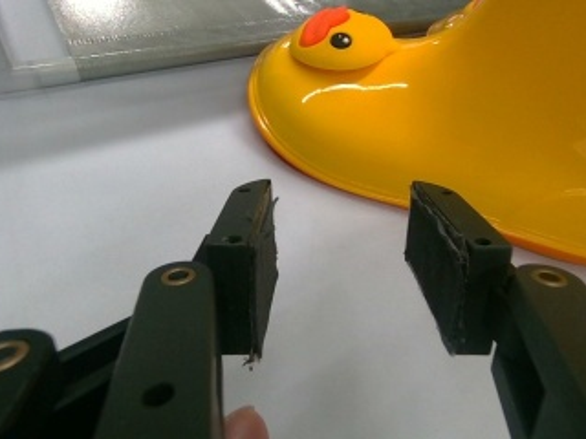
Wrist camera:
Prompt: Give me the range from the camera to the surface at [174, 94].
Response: The range from the camera to the surface at [174, 94] is 20.0cm.

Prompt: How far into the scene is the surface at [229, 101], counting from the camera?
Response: The camera depth at the surface at [229, 101] is 20.5cm.

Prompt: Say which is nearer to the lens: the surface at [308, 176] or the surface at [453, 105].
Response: Of the two, the surface at [308, 176] and the surface at [453, 105], the one nearest the camera is the surface at [453, 105].

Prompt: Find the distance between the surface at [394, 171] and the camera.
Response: Measured from the camera, the surface at [394, 171] is 16.7cm away.

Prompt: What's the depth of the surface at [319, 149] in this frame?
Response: The depth of the surface at [319, 149] is 17.2cm.

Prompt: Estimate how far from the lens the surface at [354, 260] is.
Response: The surface at [354, 260] appears at a camera distance of 16.1cm.

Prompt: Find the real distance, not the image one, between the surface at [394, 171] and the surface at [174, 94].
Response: The distance from the surface at [394, 171] to the surface at [174, 94] is 11.5cm.

